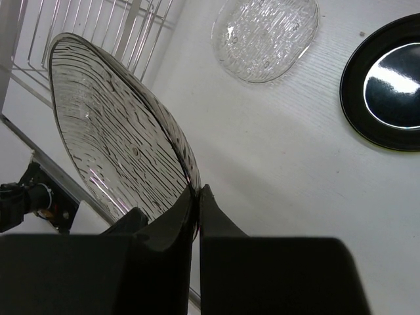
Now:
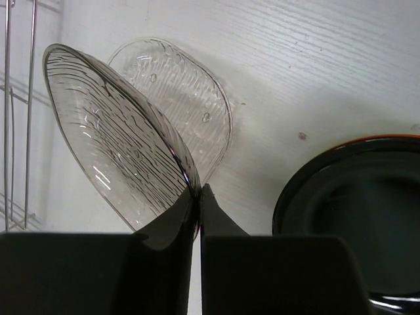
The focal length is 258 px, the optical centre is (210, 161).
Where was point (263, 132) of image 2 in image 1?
[335, 33]
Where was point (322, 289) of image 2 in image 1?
on the gripper
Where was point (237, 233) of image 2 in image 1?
on the gripper
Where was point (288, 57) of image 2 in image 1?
out of view
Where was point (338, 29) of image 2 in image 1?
out of view
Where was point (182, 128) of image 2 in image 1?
[276, 35]
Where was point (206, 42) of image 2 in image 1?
out of view
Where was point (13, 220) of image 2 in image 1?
hidden
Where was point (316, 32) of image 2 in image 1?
out of view
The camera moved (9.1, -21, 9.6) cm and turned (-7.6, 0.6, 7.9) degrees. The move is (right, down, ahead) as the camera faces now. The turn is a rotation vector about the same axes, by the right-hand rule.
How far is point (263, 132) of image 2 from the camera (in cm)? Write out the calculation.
Same point in image 1: (335, 33)
Lens distortion: small
Corrected for the turn = (335, 33) rotated by (7.6, -0.6, -7.9) degrees = (319, -30)
Parallax in y = -30 - 132 = -162 px
Pixels from centre = -30 - 161 = -191 px
Depth = (focal length × move down - pixels from centre × move ahead) / parallax = (258 × (-21) - (-191) × 9.6) / (-162) = (-5418 - (-1833.6)) / (-162) = -3584.4 / (-162) = 22.1 cm
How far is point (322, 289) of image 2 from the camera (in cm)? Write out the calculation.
Same point in image 1: it moves with the camera, so can't triangulate
Depth by eye ≈ 3.0 cm
